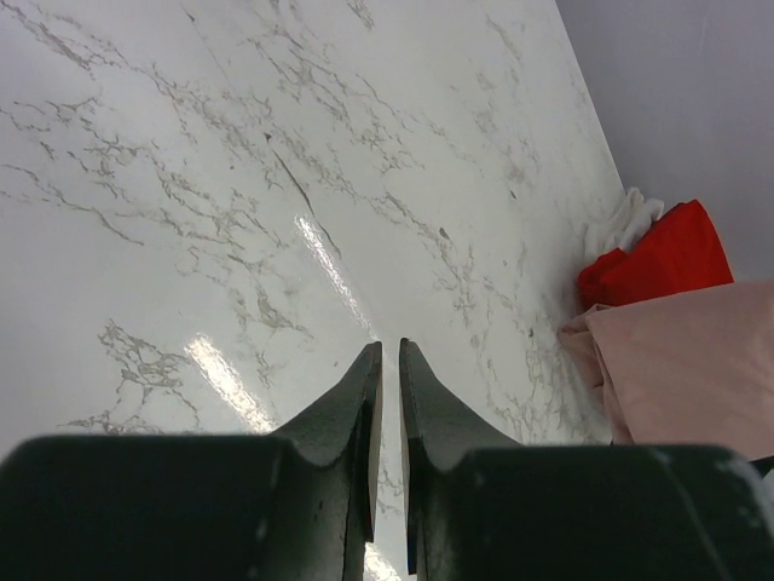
Q: Is it a move to the right to line the TCP up with the pink cloth at pixel (679, 366)? Yes or no?
A: Yes.
Q: Determine if the end effector, advanced 100 mm along its pointing direction, would still be short of the pink cloth at pixel (679, 366). Yes or no?
A: Yes.
